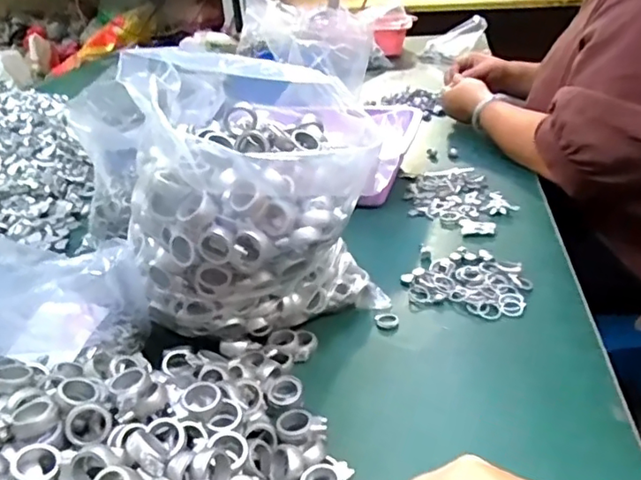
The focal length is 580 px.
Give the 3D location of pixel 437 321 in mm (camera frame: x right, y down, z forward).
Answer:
(106, 74, 526)

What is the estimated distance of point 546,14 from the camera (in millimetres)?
2052

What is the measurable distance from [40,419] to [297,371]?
198 millimetres

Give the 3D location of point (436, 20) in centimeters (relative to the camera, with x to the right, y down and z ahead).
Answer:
(44.1, -83.4, 219.9)

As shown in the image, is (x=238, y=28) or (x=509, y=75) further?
(x=238, y=28)

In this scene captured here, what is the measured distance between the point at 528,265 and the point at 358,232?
19.4 cm

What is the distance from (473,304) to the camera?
0.537m

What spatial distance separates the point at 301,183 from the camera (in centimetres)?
43.3

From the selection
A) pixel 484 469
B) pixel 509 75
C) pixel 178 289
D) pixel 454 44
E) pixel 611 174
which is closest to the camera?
pixel 484 469

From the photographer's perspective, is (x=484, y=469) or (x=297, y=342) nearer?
(x=484, y=469)

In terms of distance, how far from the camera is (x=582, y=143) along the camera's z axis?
71.0 centimetres

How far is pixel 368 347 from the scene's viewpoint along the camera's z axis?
50.2 cm

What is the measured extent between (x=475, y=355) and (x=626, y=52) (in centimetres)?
45.1

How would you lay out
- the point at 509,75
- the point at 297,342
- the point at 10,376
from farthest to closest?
the point at 509,75 → the point at 297,342 → the point at 10,376

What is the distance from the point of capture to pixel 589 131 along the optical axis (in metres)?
0.700

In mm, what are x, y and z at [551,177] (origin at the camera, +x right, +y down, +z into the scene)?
(306, -82, 765)

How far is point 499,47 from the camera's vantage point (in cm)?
217.5

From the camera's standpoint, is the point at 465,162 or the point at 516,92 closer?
the point at 465,162

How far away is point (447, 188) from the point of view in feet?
2.544

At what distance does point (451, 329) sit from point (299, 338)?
135 millimetres

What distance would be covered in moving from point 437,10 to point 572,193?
65.83 inches

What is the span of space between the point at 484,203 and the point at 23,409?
1.816 feet

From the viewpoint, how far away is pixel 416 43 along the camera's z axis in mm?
1652
